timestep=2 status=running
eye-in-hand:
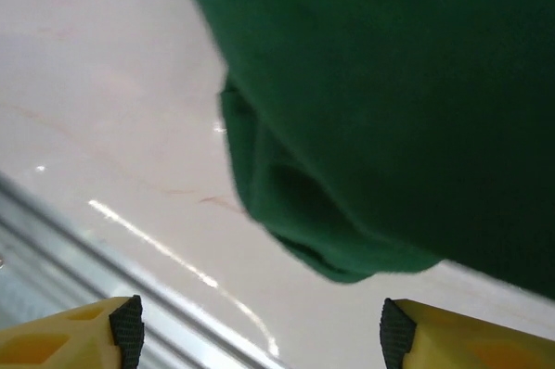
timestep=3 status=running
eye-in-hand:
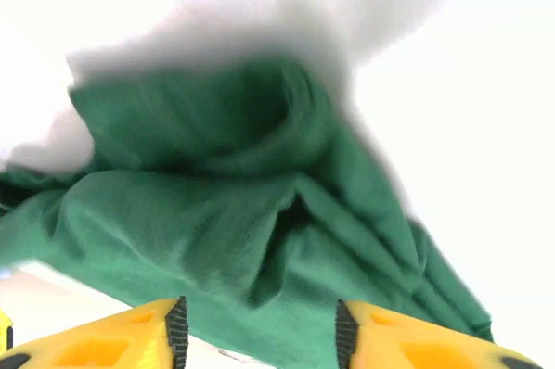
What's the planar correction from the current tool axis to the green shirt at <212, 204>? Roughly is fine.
left by 15 millimetres, up by 18 millimetres
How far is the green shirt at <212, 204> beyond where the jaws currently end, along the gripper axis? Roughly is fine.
27 millimetres
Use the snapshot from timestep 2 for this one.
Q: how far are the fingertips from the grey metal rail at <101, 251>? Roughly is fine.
158 millimetres
